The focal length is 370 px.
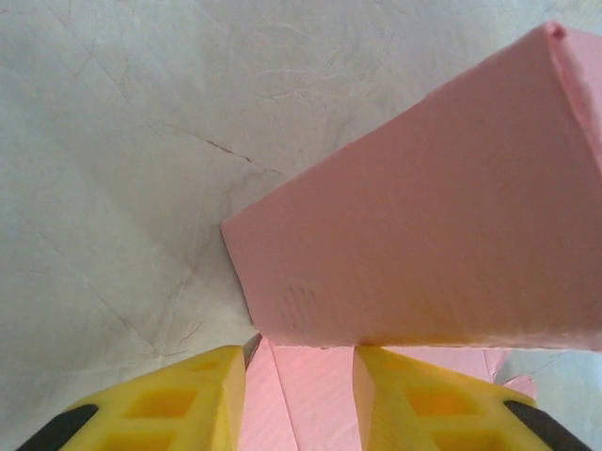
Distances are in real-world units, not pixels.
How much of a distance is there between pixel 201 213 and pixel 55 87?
0.052 m

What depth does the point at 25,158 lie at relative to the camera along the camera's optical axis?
0.093 meters

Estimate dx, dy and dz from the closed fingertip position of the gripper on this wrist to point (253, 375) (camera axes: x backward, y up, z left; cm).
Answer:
(-3.5, -1.7, 1.5)

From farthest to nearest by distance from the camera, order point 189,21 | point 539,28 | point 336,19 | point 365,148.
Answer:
point 336,19
point 189,21
point 365,148
point 539,28

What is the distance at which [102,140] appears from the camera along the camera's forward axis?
10.4 centimetres

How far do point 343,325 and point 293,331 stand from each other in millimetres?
25

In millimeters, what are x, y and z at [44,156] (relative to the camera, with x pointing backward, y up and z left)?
(-95, 18, 65)

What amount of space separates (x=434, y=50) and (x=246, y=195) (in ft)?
0.521

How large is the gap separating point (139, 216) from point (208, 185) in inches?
0.97

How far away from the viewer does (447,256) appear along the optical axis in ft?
0.205

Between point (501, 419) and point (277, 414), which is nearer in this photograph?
point (501, 419)

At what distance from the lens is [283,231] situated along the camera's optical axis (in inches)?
3.78

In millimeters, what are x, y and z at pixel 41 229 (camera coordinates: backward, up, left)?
(-94, -1, 65)

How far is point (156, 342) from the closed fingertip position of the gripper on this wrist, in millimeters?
45

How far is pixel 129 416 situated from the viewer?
6.2 cm

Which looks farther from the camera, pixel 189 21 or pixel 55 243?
pixel 189 21

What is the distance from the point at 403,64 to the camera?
0.640ft

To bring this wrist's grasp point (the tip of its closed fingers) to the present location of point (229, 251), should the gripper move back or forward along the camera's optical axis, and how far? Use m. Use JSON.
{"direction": "forward", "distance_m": 0.031}

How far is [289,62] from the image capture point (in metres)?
0.147

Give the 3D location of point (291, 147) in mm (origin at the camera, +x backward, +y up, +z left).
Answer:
(-145, 31, 2)

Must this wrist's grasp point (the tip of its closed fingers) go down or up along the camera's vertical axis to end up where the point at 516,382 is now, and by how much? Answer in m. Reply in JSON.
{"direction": "down", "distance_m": 0.071}

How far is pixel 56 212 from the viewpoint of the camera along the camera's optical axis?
0.096 m

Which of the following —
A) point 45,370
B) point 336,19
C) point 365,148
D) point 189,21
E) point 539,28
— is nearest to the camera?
point 539,28

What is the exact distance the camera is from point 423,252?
0.215ft

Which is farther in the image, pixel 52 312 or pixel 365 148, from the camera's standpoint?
pixel 52 312

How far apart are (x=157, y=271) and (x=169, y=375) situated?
43 mm

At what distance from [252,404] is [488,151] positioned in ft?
0.368
